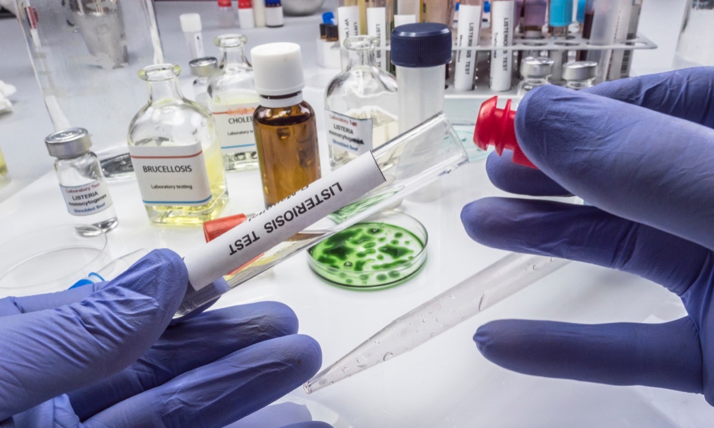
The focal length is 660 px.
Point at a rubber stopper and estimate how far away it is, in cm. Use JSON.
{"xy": [498, 131], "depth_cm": 19.5}
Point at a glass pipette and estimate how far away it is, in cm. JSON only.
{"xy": [440, 315], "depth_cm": 21.4}
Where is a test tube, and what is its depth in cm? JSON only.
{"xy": [317, 216], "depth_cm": 20.1}
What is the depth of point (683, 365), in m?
0.188
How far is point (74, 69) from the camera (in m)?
0.328
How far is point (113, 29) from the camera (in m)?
0.335
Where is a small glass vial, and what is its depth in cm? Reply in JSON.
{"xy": [283, 123], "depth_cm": 25.8}
